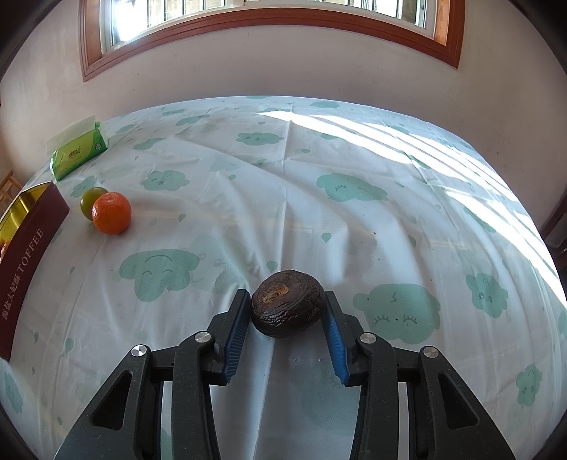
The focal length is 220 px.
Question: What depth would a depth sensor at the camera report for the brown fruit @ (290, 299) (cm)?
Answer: 10.1

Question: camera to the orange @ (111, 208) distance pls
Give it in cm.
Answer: 14.1

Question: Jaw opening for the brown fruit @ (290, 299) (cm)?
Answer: 3.9

